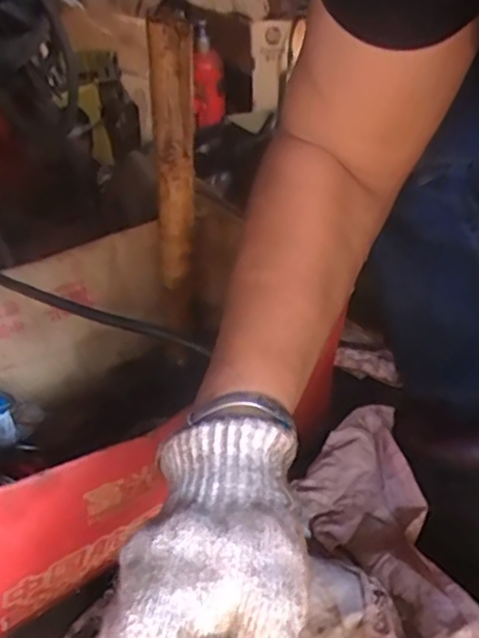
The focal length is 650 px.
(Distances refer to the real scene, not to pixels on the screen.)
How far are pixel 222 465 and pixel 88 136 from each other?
0.809m

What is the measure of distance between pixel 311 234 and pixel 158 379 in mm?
287

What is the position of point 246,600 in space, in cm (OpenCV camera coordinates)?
(0.2, 9.5, 22.0)

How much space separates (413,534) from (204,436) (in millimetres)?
298

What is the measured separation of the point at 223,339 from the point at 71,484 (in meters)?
0.127

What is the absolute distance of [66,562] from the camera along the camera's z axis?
40.0cm

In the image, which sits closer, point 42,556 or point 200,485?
point 200,485

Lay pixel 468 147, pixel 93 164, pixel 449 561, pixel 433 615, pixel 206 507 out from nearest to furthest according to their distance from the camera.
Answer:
pixel 206 507
pixel 468 147
pixel 433 615
pixel 449 561
pixel 93 164

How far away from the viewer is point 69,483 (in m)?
0.354

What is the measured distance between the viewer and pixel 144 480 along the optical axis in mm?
394

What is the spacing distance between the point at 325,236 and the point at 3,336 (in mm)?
347

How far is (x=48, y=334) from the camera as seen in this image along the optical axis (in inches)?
23.08

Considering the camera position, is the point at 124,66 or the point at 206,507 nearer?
the point at 206,507

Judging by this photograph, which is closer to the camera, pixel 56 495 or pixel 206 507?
pixel 206 507

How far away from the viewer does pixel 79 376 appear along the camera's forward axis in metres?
0.605

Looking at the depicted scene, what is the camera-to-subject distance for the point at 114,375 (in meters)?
0.616

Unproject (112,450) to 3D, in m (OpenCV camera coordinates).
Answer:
(-0.071, 0.074, 0.363)

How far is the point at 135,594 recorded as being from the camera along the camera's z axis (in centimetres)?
22.3

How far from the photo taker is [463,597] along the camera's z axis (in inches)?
15.64

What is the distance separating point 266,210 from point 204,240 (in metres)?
0.282

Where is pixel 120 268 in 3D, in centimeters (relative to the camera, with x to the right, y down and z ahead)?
(-10.8, -4.6, 59.6)

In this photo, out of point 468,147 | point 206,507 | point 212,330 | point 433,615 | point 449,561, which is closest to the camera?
point 206,507

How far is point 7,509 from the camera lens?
0.342 m
